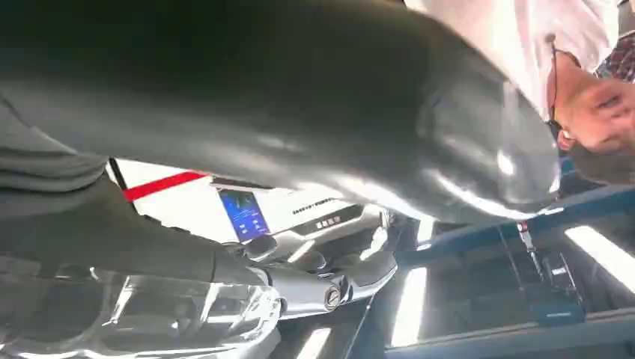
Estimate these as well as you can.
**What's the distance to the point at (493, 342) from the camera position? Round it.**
2.0 meters

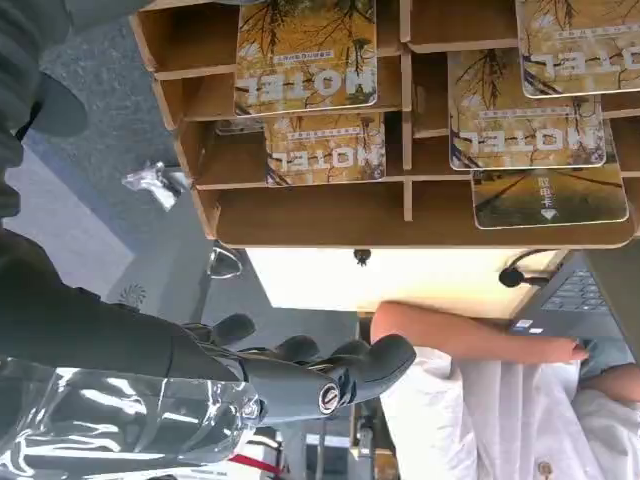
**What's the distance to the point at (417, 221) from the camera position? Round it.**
0.2 meters

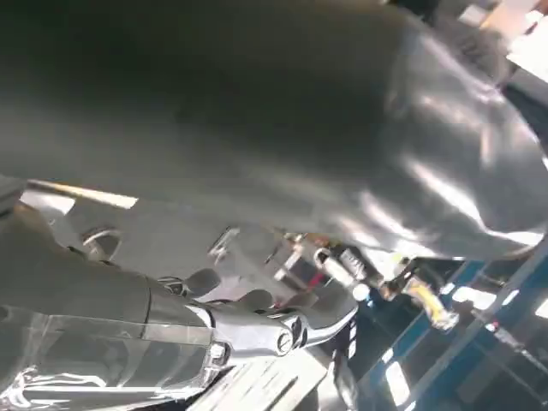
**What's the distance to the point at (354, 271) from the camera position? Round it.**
2.1 meters

